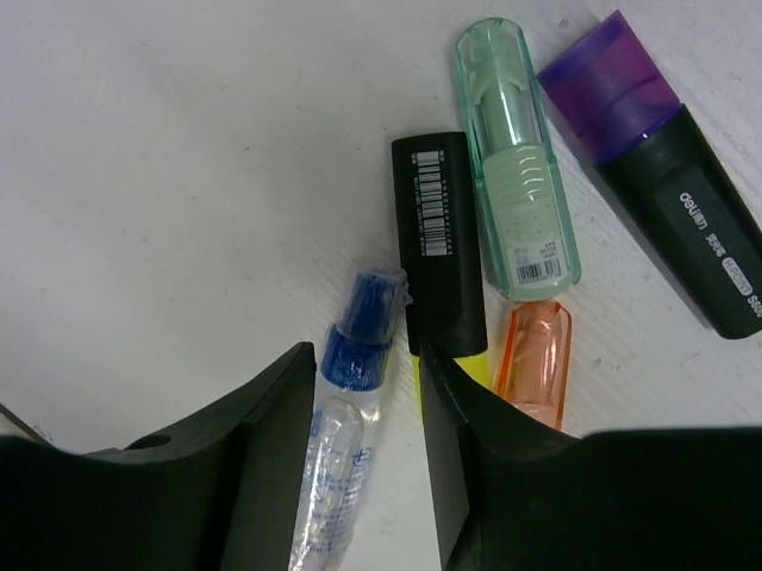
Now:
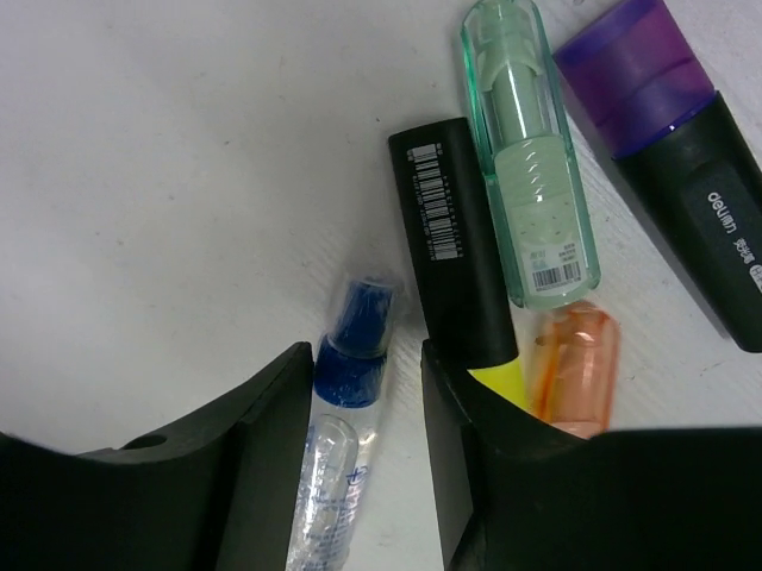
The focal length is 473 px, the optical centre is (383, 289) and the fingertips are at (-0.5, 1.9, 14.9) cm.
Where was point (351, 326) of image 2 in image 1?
[358, 315]
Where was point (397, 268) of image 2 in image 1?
[396, 264]
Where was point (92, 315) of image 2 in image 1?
[114, 308]
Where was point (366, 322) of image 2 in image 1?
[371, 311]
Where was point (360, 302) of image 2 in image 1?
[366, 292]
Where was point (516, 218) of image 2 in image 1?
[501, 217]
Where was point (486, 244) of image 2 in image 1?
[468, 242]
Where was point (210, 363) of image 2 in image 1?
[225, 353]
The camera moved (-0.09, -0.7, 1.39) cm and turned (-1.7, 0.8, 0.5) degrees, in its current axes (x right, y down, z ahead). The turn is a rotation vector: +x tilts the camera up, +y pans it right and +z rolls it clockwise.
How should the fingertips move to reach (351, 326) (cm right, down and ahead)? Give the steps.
Same point in image 1: (358, 315)
Lens distortion: small
Without the rotation = (358, 315) rotated by (1.7, -0.8, -0.5) degrees = (352, 301)
Disparity in y = 301 − 326 = -25 px
Pixels from centre = 301 − 289 = 12 px
Depth = (focal length × move down − pixels from centre × move ahead) / disparity = (473 × (-0.7) − 12 × 1.39) / (-25) = (-331.1 − 16.68) / (-25) = -347.78 / (-25) = 13.9 cm
Right of the camera = (x − centre x) × depth / focal length = (351 − 383) × 13.9 / 473 = -0.9 cm
Down from the camera = (y − centre y) × depth / focal length = (326 − 289) × 13.9 / 473 = 1.1 cm
Offset = (right, down, depth) − fingertips = (-0.9, 1.1, 13.9) − (-0.5, 1.9, 14.9) = (-0.4, -0.8, -1.0) cm
Would the fingertips close on that exact spot? maybe
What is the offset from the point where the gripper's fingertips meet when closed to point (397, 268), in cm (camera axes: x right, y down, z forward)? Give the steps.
Same point in image 1: (396, 264)
Lens distortion: small
Without the rotation = (396, 264) rotated by (1.7, -0.8, -0.5) degrees = (389, 250)
Disparity in y = 250 − 268 = -18 px
Pixels from centre = 250 − 289 = -39 px
Depth = (focal length × move down − pixels from centre × move ahead) / disparity = (473 × (-0.7) − (-39) × 1.39) / (-18) = (-331.1 − (-54.21)) / (-18) = -276.89 / (-18) = 15.4 cm
Right of the camera = (x − centre x) × depth / focal length = (397 − 383) × 15.4 / 473 = 0.5 cm
Down from the camera = (y − centre y) × depth / focal length = (268 − 289) × 15.4 / 473 = -0.7 cm
Offset = (right, down, depth) − fingertips = (0.5, -0.7, 15.4) − (-0.5, 1.9, 14.9) = (1.0, -2.6, 0.5) cm
Would the fingertips close on that exact spot? no
